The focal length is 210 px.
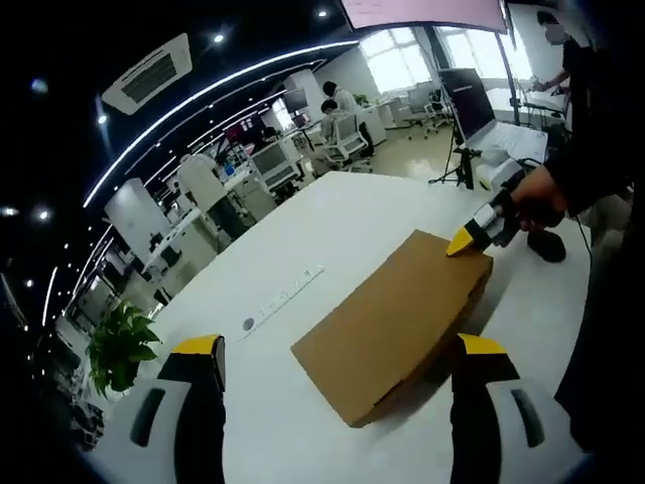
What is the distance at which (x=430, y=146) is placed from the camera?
2.782m

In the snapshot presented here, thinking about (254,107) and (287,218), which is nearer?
(287,218)

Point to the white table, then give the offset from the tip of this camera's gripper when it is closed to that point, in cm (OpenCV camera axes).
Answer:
[334,217], offset (-0.1, -14.7, 59.7)

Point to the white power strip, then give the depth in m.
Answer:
[285, 294], 0.528 m

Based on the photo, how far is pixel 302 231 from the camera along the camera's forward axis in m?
0.737

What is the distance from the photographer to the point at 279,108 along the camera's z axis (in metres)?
5.456

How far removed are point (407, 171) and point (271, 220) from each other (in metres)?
2.066

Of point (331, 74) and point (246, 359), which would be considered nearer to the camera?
point (246, 359)

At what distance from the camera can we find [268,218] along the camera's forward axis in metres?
0.994

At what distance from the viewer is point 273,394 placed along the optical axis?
325 millimetres

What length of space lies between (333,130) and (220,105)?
4608 millimetres

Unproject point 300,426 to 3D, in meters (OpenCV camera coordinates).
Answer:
(-0.058, 0.305, 0.261)

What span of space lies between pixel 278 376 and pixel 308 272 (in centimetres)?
27.9

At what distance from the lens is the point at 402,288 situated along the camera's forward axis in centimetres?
29.0

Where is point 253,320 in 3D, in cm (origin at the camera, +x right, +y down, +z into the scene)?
(-21.4, 19.5, 50.7)

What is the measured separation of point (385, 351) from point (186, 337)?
704 mm

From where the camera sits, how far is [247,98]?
5151 millimetres

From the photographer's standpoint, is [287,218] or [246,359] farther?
[287,218]

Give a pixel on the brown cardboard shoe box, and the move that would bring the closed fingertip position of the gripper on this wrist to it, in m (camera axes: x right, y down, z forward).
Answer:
[398, 329], offset (0.083, 0.055, 0.121)

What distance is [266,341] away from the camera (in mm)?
437
